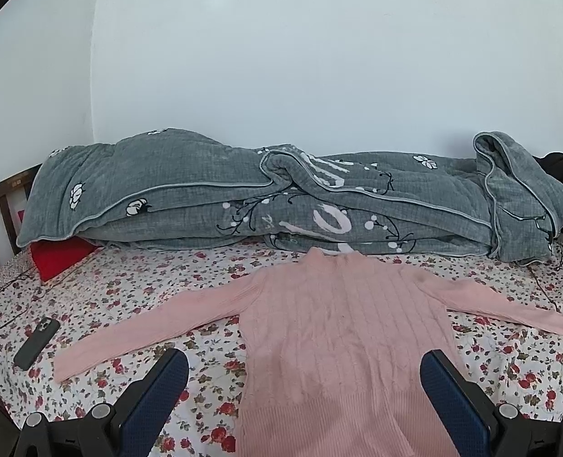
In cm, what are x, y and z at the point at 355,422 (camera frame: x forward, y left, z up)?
(26.3, -8.5, -22.8)

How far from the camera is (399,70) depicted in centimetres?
80.5

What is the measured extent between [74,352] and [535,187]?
1.15 meters

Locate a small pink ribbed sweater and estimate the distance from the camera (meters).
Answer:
(341, 356), 0.358 meters

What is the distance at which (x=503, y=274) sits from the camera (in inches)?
21.32

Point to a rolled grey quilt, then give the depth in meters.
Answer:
(291, 197), 0.696 meters

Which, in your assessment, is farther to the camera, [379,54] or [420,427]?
[379,54]

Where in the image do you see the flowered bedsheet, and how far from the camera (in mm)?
(164, 284), 588 mm

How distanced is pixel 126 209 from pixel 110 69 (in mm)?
772

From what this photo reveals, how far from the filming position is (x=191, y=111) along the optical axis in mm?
946

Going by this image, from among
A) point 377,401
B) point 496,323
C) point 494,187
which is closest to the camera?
point 377,401

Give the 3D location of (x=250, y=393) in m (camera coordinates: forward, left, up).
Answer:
(0.314, 0.044, -0.211)

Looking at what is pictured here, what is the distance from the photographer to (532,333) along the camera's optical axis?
1.082ft

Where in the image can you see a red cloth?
(62, 256)

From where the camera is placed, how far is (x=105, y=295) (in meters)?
0.56

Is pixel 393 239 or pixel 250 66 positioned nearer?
pixel 393 239

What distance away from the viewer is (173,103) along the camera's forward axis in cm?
94.1

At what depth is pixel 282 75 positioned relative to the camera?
0.87 meters

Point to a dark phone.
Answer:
(37, 342)

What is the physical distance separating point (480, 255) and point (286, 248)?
541mm

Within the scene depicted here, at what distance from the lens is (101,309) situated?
50.5 centimetres

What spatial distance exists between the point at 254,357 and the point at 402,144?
86.1 centimetres
